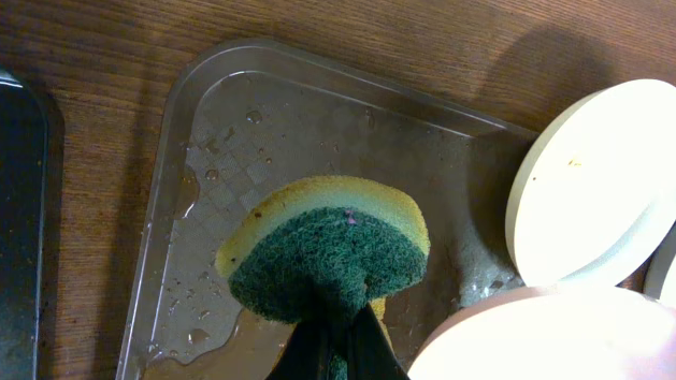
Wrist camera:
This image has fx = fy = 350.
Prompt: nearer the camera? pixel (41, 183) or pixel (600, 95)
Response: pixel (41, 183)

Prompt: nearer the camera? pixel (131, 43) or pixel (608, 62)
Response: pixel (131, 43)

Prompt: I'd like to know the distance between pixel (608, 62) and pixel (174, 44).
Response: around 343 mm

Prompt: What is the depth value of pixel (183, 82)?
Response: around 183 mm

